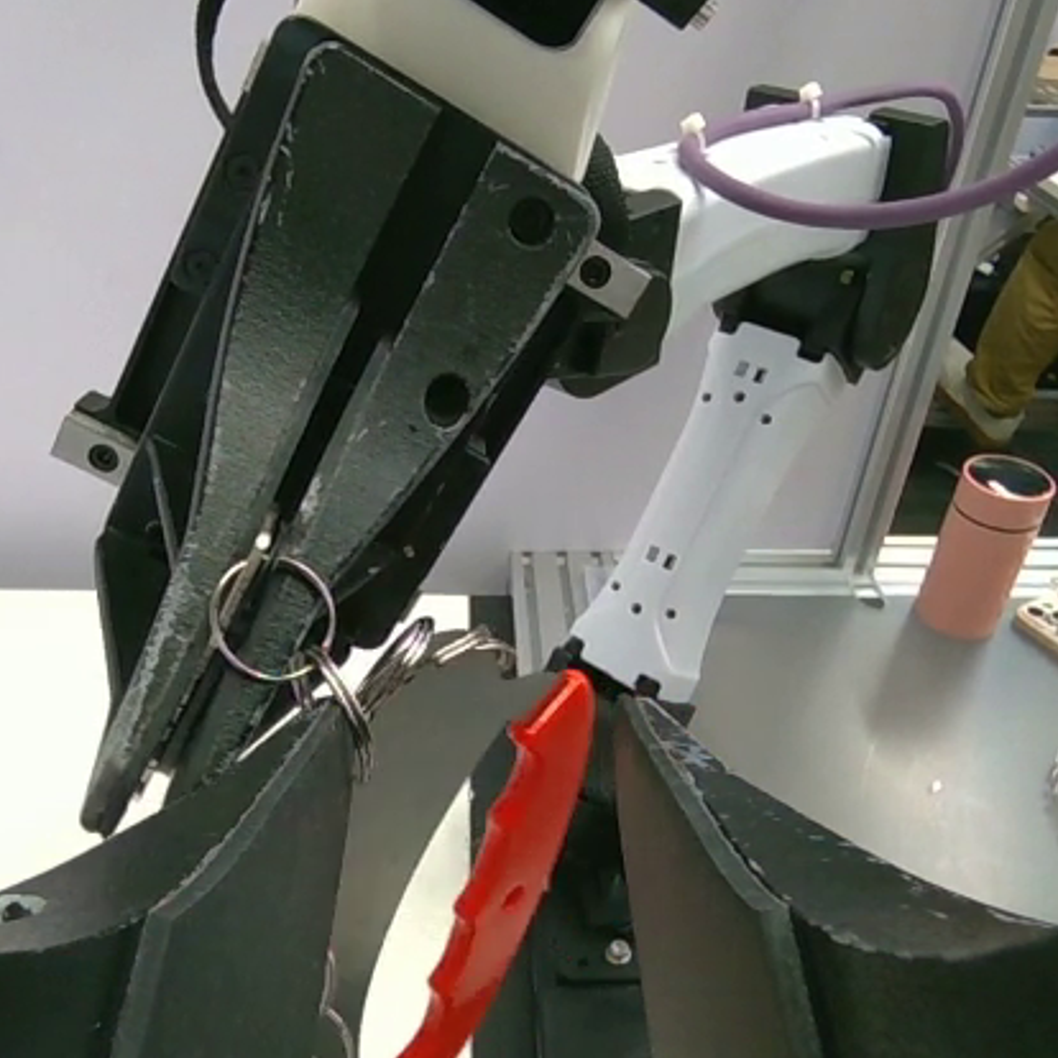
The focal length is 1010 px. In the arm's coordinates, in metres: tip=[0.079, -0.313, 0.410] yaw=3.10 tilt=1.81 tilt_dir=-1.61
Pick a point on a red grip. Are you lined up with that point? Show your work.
Red grip: at (527, 824)
Going straight down, the gripper lands: below the picture
Gap right in the picture ≈ 0.011 m
Gap up in the picture ≈ 0.037 m
Picture right, in the arm's axes = (cos(yaw), sin(yaw)) = (cos(3.10), sin(3.10)) = (-0.999, 0.042)
Picture up, in the arm's axes = (-sin(yaw), cos(yaw)) = (-0.042, -0.999)
Move = gap right · picture right + gap up · picture up = 0.011 · (-0.999, 0.042) + 0.037 · (-0.042, -0.999) = (-0.013, -0.037) m
Target = tip + move = (0.079, -0.313) + (-0.013, -0.037) = (0.066, -0.350) m
Distance to move = √((-0.013)² + (-0.037)²) = 0.039 m
Lined up (within 0.02 m)? 0.039 ≥ 0.02, so no
